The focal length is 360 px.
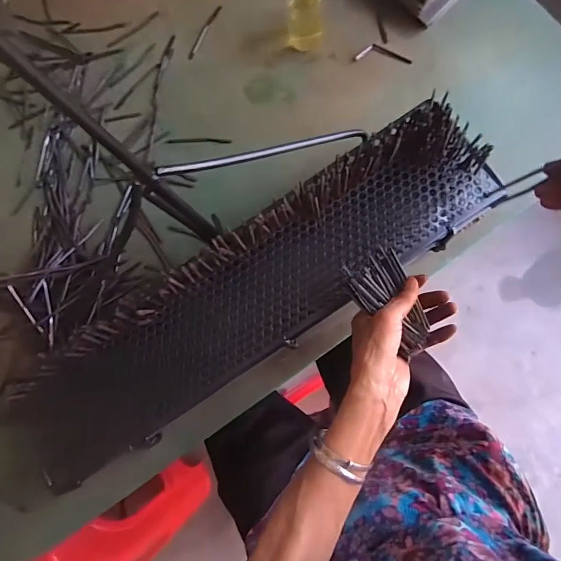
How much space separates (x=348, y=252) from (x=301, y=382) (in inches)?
30.64

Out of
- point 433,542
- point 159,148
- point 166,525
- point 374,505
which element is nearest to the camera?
point 433,542

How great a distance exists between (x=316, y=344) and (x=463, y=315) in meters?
0.69

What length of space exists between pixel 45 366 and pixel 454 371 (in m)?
0.97

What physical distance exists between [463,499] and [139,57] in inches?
28.85

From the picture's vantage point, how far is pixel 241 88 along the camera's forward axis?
0.54m

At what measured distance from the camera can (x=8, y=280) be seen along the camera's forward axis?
0.53 m

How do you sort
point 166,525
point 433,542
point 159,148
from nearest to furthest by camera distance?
1. point 433,542
2. point 159,148
3. point 166,525

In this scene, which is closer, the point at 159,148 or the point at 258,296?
the point at 258,296

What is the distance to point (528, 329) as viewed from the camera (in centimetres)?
98.5

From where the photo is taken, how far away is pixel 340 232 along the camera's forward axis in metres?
0.41

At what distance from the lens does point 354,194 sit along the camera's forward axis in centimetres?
42.0

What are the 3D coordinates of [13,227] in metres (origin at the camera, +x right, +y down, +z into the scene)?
(-0.404, -0.080, 0.582)

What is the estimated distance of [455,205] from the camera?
0.40m

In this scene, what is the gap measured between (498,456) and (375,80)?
1.712 feet

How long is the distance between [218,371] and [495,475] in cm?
33.4

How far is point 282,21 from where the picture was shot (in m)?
0.54

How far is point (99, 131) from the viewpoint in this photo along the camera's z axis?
22.9 cm

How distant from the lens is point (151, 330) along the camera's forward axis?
43.3 centimetres

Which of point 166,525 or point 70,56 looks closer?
point 70,56

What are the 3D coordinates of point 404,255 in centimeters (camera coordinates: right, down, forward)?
(14.0, -2.8, 39.7)

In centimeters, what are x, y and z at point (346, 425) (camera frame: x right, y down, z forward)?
(6.0, 12.8, 31.8)

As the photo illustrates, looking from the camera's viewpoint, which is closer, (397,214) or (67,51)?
(397,214)
